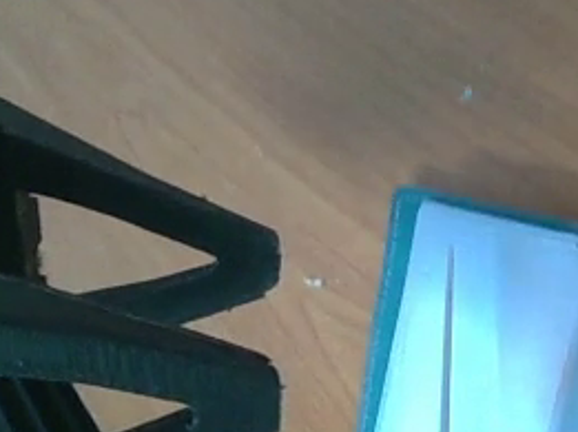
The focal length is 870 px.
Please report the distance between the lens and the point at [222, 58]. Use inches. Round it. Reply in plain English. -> Seen from the camera, the point at [222, 58] lies at a depth of 13 inches.
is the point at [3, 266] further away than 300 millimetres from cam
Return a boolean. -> False
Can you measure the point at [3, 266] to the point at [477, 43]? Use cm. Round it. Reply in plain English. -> A string stretched from the point at [3, 266] to the point at [477, 43] would measure 14 centimetres.
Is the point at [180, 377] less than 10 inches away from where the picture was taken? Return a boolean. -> True
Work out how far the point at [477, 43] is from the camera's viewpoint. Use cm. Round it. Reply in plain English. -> Looking through the camera, the point at [477, 43] is about 24 centimetres away.
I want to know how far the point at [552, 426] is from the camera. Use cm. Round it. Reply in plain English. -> The point at [552, 426] is at a depth of 20 centimetres.
